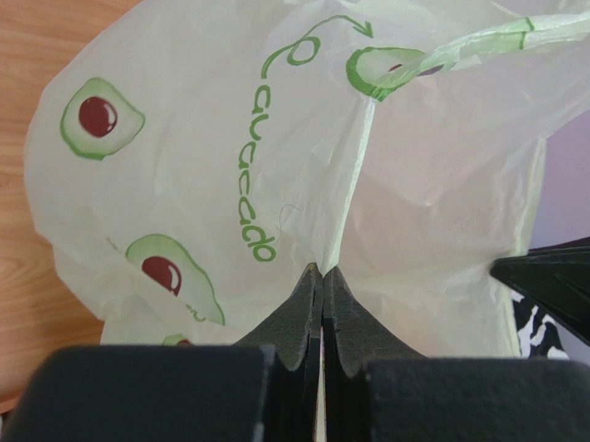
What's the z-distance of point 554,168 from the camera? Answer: ~0.832 m
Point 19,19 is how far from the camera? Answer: ~0.408 m
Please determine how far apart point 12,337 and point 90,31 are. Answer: ~0.316 m
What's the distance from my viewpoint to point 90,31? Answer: ~0.442 m
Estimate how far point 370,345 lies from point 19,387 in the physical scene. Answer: ~0.379 m
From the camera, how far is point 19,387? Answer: ~0.346 m
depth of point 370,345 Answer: ~0.079 m
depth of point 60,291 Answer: ~0.376 m
